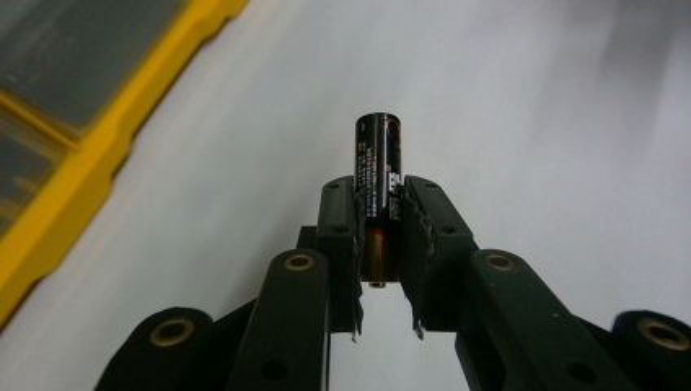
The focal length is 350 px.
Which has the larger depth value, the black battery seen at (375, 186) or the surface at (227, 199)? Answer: surface at (227, 199)
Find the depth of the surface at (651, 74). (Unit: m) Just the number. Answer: 0.235
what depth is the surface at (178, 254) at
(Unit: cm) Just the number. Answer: 18.7
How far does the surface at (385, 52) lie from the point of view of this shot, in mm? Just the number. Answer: 235
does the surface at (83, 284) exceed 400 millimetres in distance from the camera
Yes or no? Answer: No
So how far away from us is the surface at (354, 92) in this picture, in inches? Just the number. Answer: 8.8
